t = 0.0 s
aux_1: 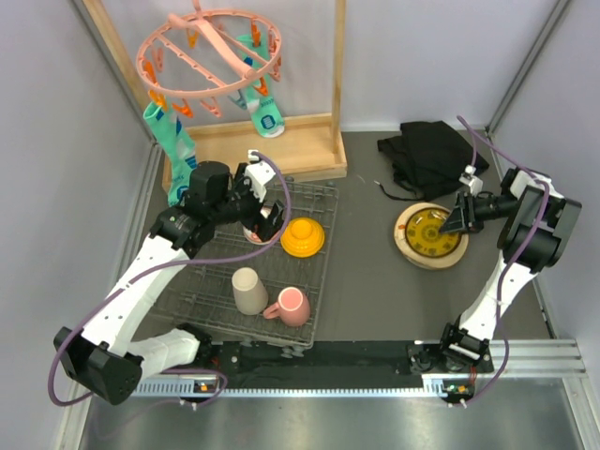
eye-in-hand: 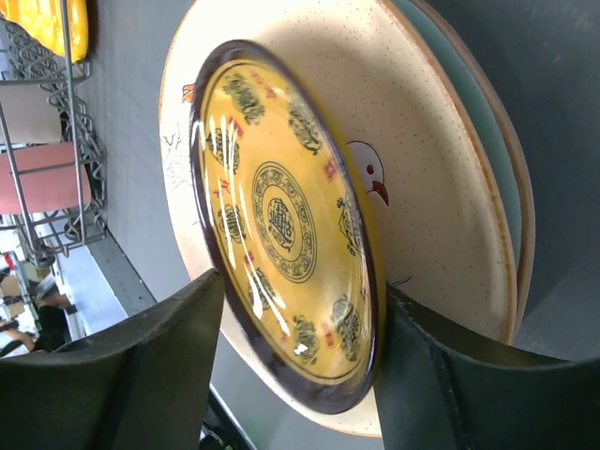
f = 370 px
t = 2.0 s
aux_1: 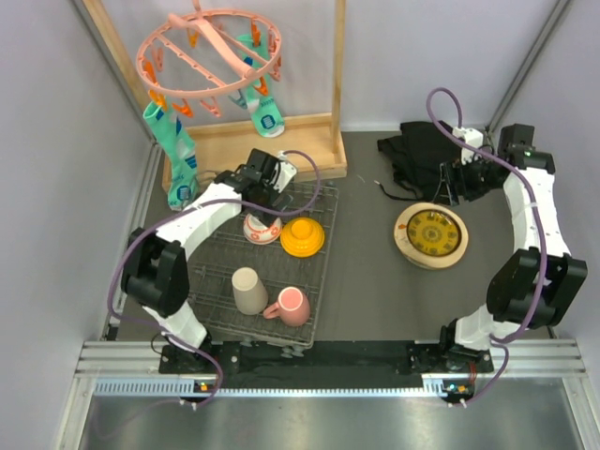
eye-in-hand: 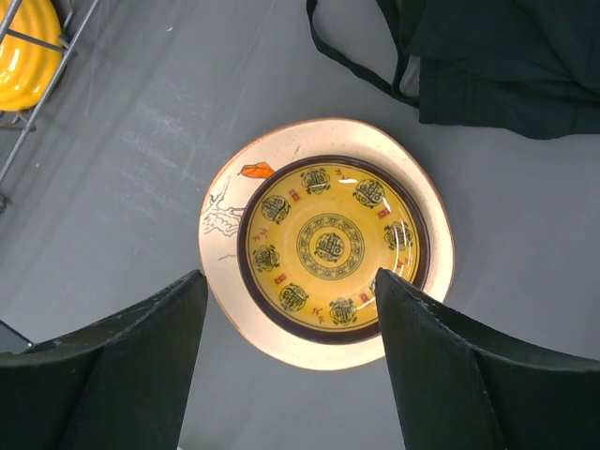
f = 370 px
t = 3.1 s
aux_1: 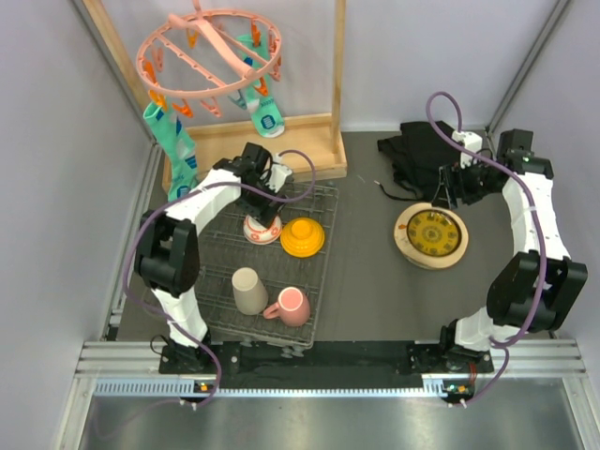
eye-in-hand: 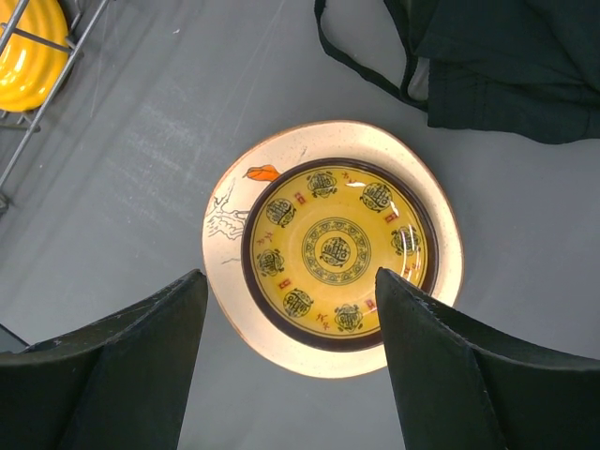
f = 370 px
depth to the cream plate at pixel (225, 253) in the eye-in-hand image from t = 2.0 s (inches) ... 12.4
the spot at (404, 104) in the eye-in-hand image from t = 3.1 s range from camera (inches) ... 11.5
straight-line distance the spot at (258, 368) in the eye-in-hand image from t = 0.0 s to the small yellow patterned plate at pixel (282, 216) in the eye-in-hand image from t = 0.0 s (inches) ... 3.7
